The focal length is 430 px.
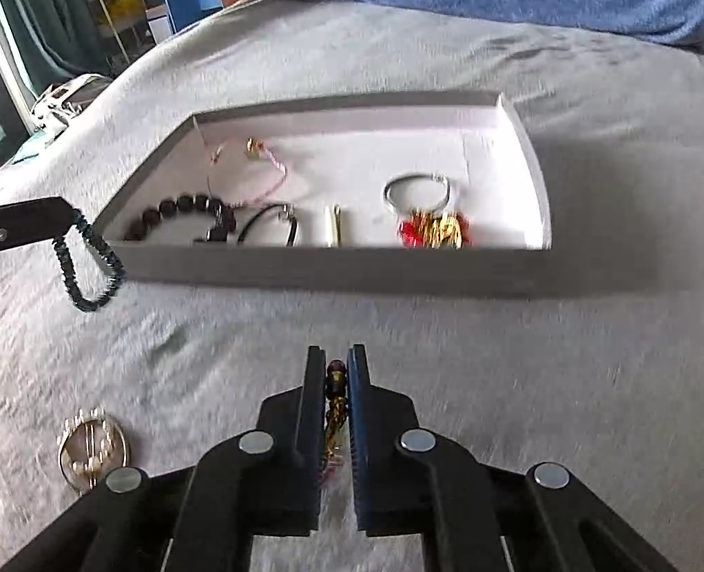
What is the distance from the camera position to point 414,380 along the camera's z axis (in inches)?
7.69

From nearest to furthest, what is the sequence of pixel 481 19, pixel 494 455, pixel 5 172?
pixel 494 455 → pixel 481 19 → pixel 5 172

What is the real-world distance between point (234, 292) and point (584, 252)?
21.5 centimetres

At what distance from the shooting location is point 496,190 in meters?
0.277

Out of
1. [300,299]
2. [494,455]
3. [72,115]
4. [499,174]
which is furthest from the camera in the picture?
[72,115]

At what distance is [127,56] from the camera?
1.696 meters

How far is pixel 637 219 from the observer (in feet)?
0.807

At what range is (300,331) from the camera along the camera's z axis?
22.3cm

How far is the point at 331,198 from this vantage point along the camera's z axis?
0.297 metres

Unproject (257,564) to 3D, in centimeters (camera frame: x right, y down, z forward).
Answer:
(-3.6, 11.4, 14.3)

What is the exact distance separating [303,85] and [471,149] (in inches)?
9.70

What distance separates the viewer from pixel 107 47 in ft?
5.275

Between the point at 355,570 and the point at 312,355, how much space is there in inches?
3.75

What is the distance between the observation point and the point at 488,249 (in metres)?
0.194

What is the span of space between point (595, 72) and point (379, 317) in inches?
17.97

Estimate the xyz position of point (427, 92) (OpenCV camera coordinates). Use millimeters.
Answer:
(64, -159, 322)

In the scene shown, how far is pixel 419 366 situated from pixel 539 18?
0.775 meters

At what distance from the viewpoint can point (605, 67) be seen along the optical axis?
0.435m

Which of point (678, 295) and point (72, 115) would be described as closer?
point (678, 295)

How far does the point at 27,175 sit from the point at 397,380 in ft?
1.689

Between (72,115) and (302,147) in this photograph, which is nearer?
(302,147)

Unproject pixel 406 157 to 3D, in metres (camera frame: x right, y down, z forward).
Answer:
(0.043, -0.100, 0.318)

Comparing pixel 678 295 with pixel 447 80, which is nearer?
pixel 678 295
